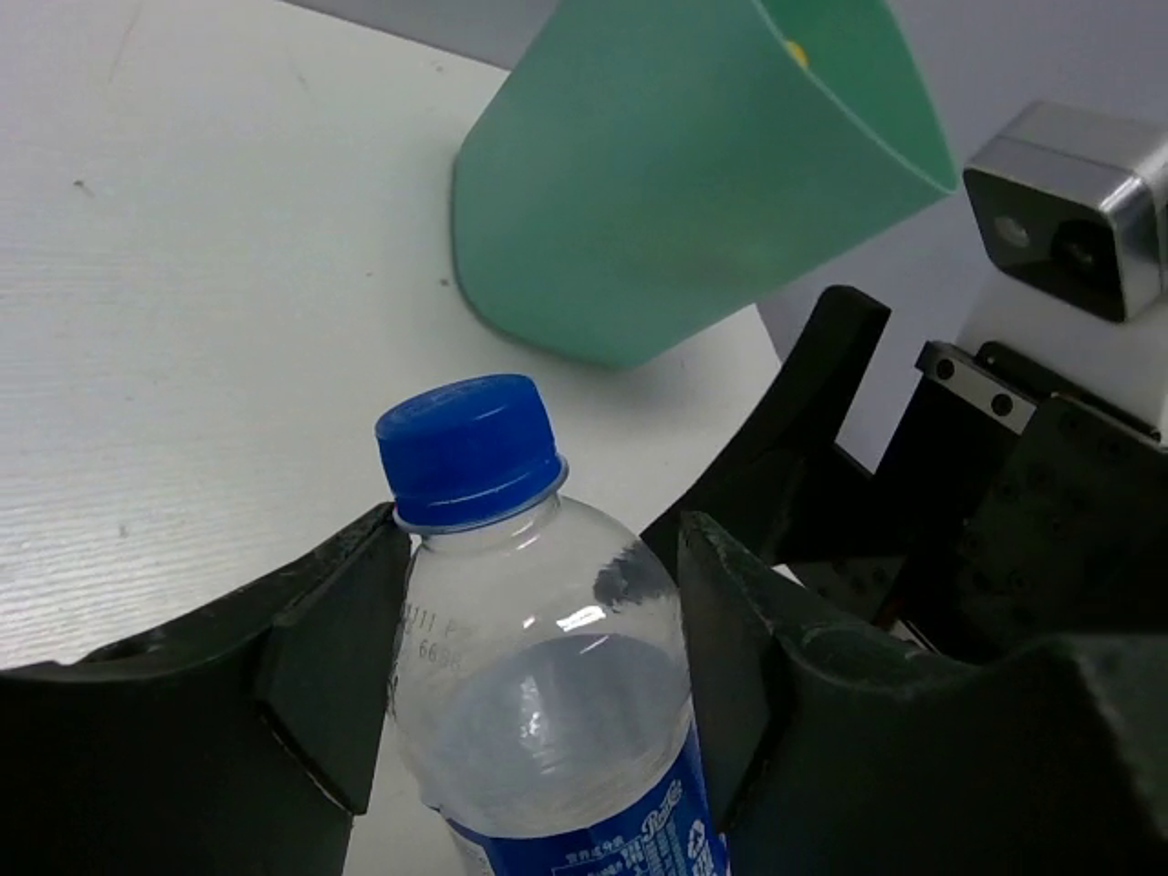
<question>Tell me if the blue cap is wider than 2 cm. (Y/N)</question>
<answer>Y</answer>
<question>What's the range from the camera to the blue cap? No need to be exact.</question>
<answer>12 cm</answer>
